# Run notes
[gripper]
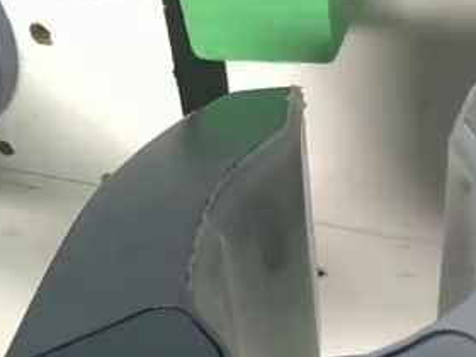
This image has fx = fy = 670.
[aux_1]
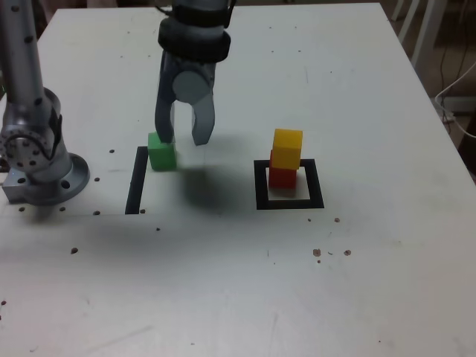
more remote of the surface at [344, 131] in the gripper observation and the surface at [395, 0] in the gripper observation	The surface at [344, 131] in the gripper observation
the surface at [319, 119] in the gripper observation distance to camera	9.1 inches
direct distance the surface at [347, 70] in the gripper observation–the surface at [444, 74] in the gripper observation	1.2 inches
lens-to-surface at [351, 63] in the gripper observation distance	8.4 inches
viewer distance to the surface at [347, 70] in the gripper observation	8.4 inches
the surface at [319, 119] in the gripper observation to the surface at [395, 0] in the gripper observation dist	2.1 inches
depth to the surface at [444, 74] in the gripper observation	8.0 inches
